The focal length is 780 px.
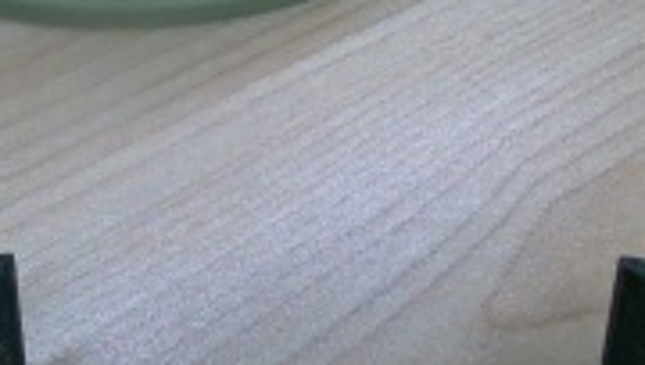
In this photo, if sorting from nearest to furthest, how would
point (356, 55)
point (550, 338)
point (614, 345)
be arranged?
point (614, 345)
point (550, 338)
point (356, 55)

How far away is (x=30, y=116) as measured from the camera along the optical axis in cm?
12.2

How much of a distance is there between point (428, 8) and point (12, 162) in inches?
3.03

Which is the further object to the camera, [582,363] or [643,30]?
[643,30]

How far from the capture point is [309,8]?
141 millimetres

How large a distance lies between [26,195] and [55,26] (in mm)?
35

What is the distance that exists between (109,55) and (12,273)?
0.191 feet

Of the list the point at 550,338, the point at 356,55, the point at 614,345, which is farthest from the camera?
the point at 356,55

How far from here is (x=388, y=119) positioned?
0.129 meters

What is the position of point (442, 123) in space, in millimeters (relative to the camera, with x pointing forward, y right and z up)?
(130, 19, 9)

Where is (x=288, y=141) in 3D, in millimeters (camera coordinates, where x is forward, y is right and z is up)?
(125, -6, 6)

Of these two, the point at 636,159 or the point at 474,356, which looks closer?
the point at 474,356

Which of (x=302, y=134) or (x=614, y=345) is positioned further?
(x=302, y=134)

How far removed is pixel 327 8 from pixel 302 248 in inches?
1.94

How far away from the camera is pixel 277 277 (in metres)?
0.111

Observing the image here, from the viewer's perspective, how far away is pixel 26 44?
131 millimetres

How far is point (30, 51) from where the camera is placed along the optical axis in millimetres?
130

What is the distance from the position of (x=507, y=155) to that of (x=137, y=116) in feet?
0.194

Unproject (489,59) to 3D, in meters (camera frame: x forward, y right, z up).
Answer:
(0.139, 0.028, 0.021)

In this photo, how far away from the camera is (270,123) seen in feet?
0.414

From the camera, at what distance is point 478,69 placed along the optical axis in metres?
0.137

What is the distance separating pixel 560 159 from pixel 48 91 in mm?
83

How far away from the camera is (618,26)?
0.146 meters
